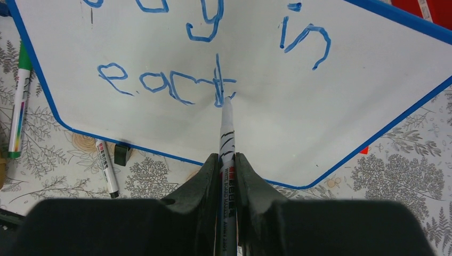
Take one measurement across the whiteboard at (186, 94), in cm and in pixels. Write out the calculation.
True size: about 32.2 cm
Edge pixels: (45, 94), (435, 94)
Size in pixels = 435 - 45 = 390 px
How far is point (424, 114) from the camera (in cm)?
34.0
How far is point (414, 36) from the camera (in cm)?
13.8
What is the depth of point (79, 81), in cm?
19.5
